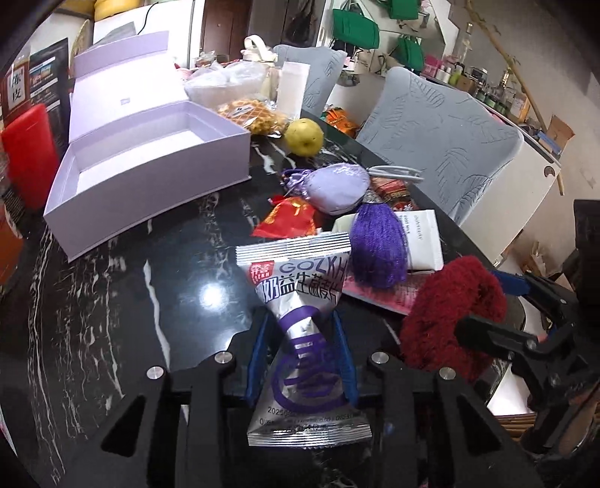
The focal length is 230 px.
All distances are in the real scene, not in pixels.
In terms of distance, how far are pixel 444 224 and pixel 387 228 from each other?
167mm

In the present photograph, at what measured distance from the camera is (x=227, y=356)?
7.8 centimetres

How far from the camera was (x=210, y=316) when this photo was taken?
0.466ft

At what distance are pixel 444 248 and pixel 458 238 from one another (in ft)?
0.155

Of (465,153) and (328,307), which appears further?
(465,153)

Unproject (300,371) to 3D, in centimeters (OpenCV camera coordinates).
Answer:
(0.1, 4.9, 8.7)

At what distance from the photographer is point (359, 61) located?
1.470 meters

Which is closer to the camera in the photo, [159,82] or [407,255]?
[407,255]

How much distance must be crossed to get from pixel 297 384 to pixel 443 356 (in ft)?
0.252

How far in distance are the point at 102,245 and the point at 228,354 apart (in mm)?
183

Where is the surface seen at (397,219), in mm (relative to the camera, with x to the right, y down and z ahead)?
(78, -27, 167)

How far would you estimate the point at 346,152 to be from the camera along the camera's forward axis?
0.348 meters

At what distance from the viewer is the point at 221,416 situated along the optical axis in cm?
5.1

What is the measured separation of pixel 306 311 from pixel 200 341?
0.260 feet

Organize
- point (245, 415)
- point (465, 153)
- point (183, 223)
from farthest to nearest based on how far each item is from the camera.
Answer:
1. point (465, 153)
2. point (183, 223)
3. point (245, 415)

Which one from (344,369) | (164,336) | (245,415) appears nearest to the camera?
(344,369)

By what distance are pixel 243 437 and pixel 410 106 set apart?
0.730 meters

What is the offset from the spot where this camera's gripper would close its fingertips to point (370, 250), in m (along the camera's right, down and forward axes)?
(0.051, -0.037, 0.027)

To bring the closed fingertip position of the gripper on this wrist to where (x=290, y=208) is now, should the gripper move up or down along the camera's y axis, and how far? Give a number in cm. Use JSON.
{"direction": "up", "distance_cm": 6.9}

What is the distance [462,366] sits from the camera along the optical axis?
89 mm

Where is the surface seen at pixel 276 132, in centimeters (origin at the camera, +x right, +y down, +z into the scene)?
(-3.6, -19.3, 33.0)

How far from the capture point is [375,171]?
0.187 m

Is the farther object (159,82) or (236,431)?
(159,82)

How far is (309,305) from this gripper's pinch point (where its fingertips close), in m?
0.033

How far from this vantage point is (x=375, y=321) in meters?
0.158

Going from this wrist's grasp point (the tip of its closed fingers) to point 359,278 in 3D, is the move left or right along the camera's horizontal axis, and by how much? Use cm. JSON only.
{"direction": "right", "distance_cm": 4.5}

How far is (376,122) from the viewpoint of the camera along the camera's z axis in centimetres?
57.2
